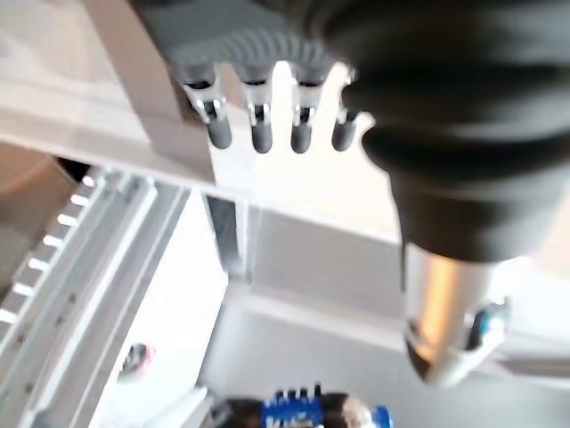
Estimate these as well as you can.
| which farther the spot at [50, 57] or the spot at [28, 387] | The spot at [28, 387]. |
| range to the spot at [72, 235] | 0.34 m. |
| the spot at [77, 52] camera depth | 0.19 m. |
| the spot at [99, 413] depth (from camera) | 0.25 m. |
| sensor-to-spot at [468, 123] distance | 0.05 m. |
